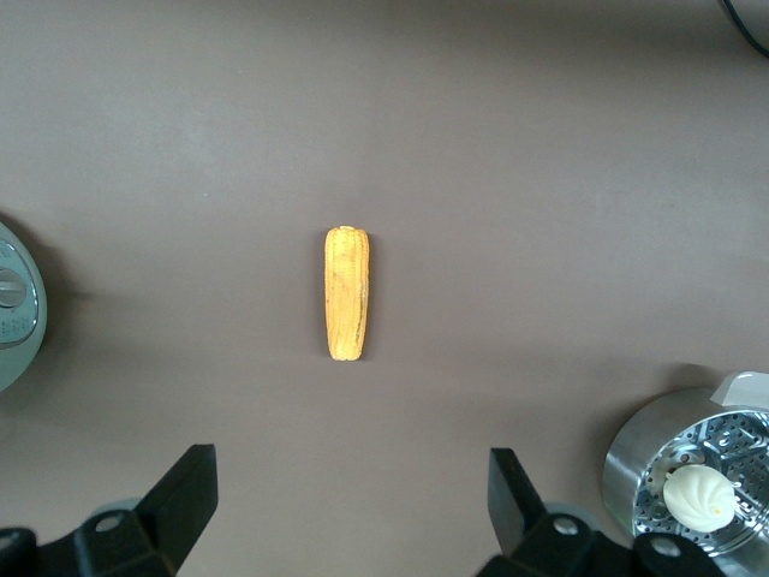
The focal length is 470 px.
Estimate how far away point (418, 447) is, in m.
0.594
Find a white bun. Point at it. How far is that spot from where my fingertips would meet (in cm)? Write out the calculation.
Where the fingertips would meet: pixel (356, 459), depth: about 16.4 cm
White bun: pixel (697, 494), depth: about 55.3 cm
Ahead = object depth - fingertip depth = 55.3 - 16.4 = 38.9 cm
Right of the fingertips: about 38.3 cm
Down from the fingertips: about 18.6 cm
Straight-line distance = sqrt(ahead^2 + right^2 + down^2) = sqrt(38.9^2 + 38.3^2 + 18.6^2) = 57.7 cm
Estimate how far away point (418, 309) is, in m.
0.570
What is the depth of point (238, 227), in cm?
55.7
